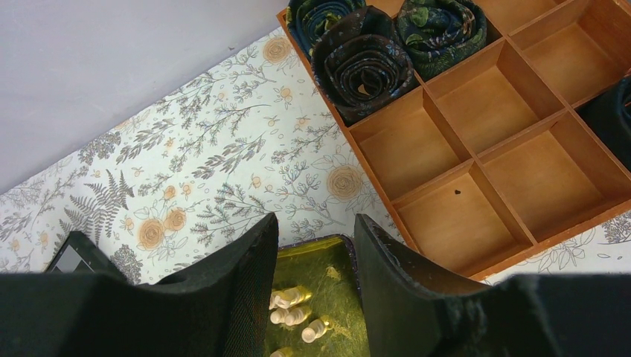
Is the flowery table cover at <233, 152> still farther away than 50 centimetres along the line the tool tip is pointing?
Nope.
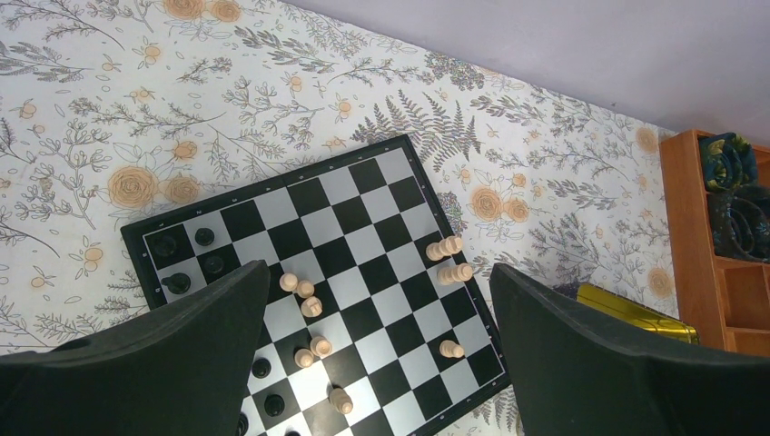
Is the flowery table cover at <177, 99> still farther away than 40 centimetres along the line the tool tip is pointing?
Nope.
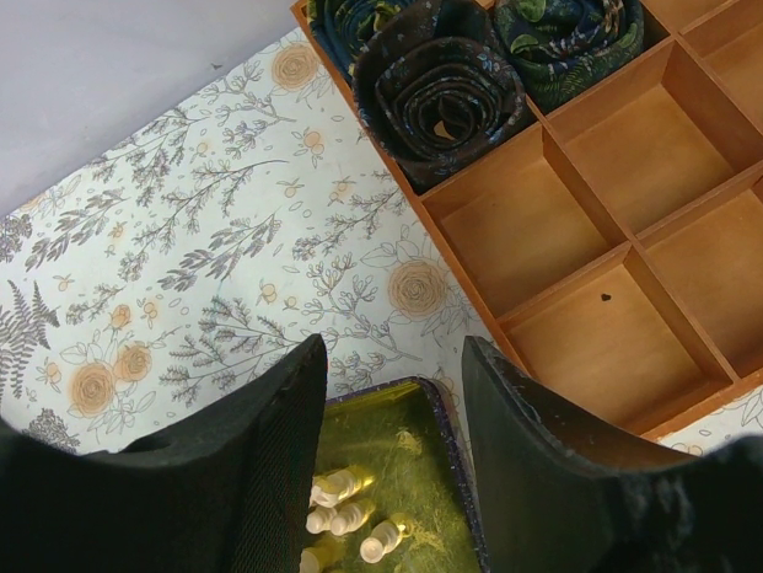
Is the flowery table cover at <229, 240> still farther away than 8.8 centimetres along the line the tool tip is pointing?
Yep.
